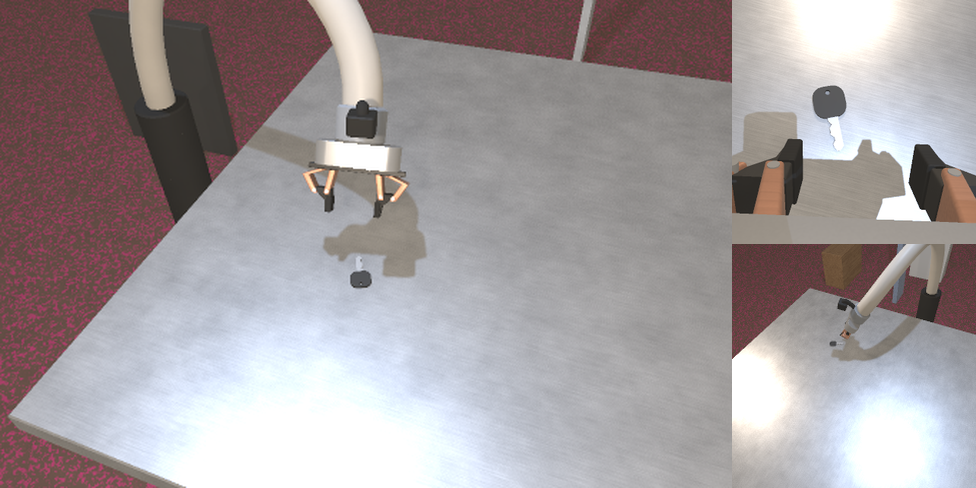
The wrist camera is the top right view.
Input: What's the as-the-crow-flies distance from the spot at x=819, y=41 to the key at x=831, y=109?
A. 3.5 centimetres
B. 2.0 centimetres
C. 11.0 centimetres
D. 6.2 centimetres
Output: D. 6.2 centimetres
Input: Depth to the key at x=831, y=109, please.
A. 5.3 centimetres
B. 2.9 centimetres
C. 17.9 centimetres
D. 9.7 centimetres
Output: C. 17.9 centimetres
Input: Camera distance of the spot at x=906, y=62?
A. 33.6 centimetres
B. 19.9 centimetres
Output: B. 19.9 centimetres
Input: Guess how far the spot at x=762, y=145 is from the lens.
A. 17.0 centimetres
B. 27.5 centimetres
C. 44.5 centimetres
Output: A. 17.0 centimetres
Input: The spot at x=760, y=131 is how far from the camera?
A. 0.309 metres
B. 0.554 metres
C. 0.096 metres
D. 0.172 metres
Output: D. 0.172 metres
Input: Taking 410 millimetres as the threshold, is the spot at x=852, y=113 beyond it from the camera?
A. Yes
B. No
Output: B. No
